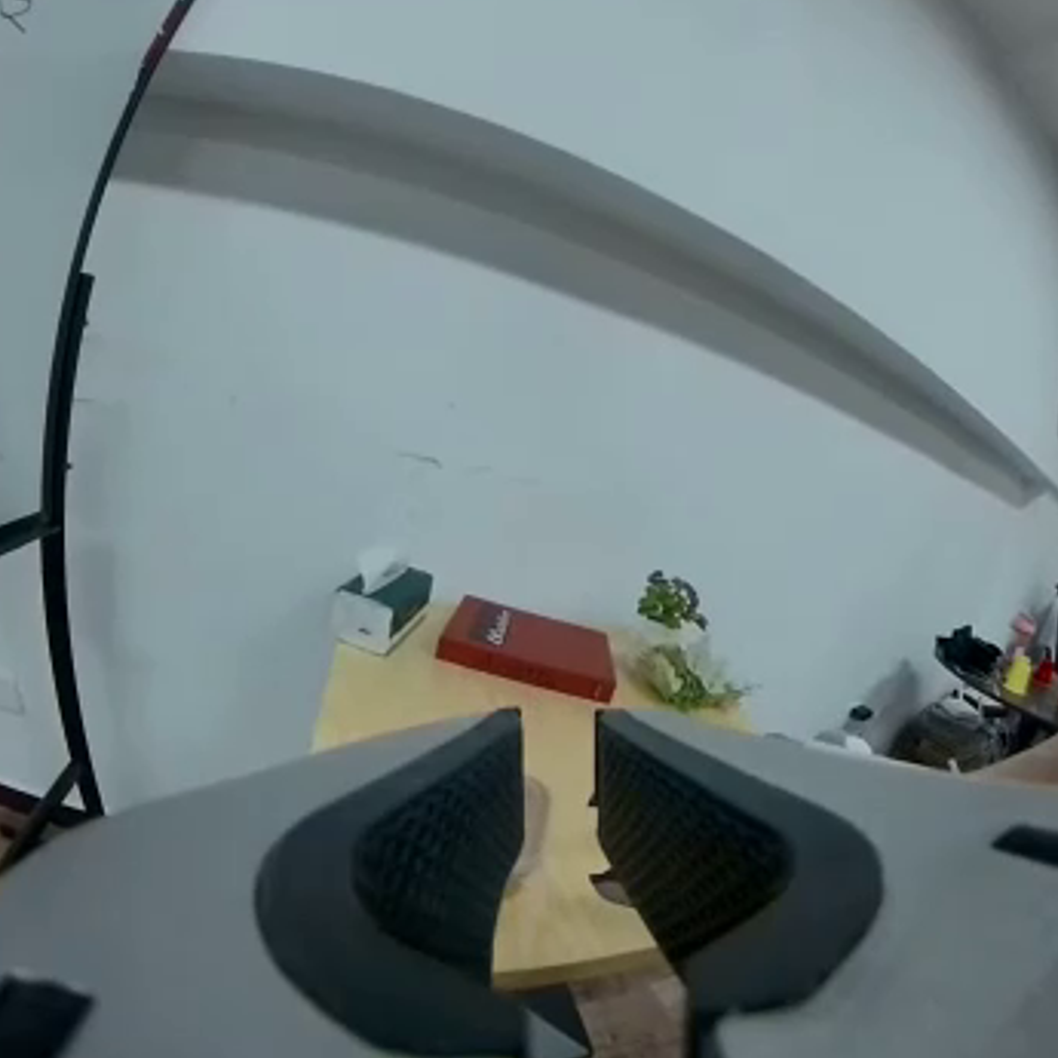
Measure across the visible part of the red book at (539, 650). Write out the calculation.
Real size ≈ 23.9 cm
Edge pixels: (449, 626), (612, 670)
Size in pixels = √((612 − 449)² + (670 − 626)²) = 169 px
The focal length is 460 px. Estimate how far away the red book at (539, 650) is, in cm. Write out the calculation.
Depth = focal length × real size ÷ size in pixels = 460 × 23.9 ÷ 169 = 65.1 cm
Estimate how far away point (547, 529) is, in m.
0.835
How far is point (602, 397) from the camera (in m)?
0.819
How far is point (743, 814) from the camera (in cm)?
6.3
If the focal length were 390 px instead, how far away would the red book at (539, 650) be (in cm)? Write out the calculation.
Depth = focal length × real size ÷ size in pixels = 390 × 23.9 ÷ 169 = 55.2 cm
